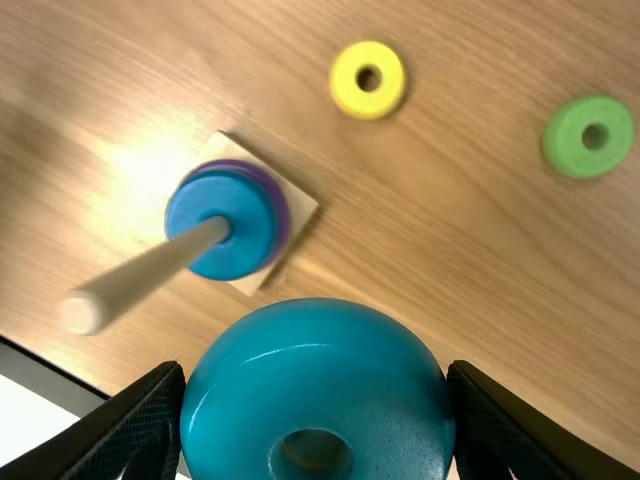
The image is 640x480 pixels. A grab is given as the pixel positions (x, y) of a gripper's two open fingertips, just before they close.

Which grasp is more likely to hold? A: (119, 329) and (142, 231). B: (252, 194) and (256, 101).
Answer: A

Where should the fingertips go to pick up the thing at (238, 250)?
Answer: [[106, 233], [170, 320]]

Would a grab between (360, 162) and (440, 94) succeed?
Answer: No

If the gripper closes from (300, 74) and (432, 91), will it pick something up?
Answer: Yes

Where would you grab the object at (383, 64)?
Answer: [[321, 60], [411, 109]]

